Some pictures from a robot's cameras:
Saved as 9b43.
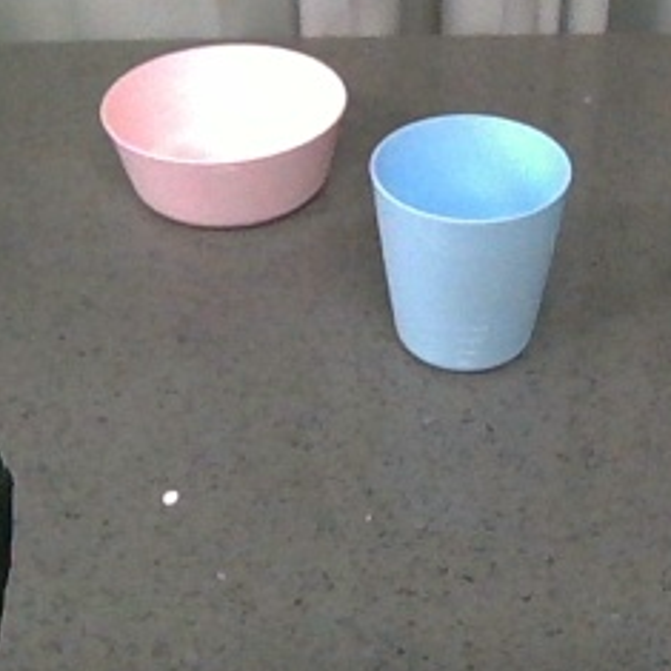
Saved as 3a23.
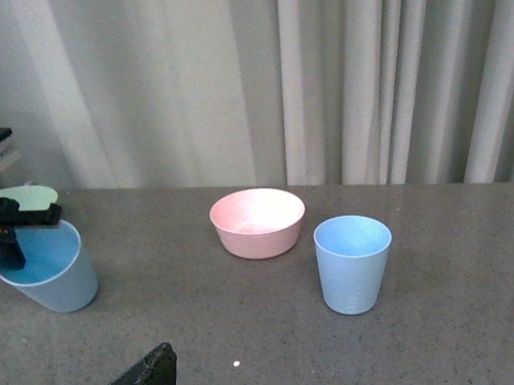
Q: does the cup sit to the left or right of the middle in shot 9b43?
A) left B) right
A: B)
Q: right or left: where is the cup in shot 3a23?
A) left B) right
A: B)
